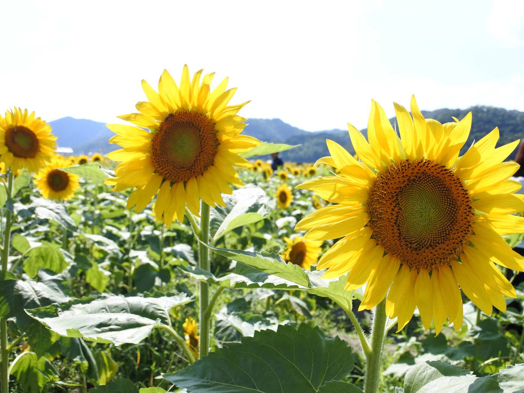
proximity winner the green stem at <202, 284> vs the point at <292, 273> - the point at <292, 273>
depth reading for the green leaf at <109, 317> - 520 millimeters
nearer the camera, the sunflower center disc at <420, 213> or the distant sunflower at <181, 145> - the sunflower center disc
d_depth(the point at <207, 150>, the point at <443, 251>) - 161 millimeters
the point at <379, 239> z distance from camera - 429 millimeters
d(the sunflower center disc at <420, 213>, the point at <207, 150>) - 280 millimeters
